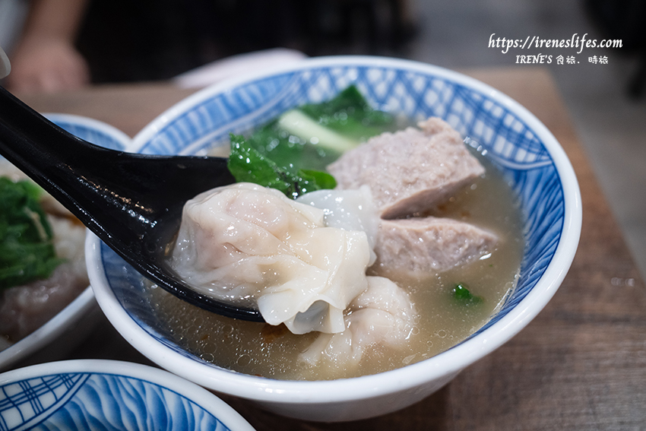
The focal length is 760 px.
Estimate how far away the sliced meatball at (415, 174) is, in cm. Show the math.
Edges: (337, 188), (449, 124)
True size: about 3.8 cm
Apparent size = sqrt((449 - 337)^2 + (188 - 124)^2) = 129 px
Distance = focal length * true size / apparent size = 760 * 3.8 / 129 = 22.4 cm
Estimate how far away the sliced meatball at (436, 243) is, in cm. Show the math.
Edges: (374, 250), (497, 239)
True size: about 3.5 cm
Apparent size = sqrt((497 - 374)^2 + (250 - 239)^2) = 123 px
Distance = focal length * true size / apparent size = 760 * 3.5 / 123 = 21.6 cm
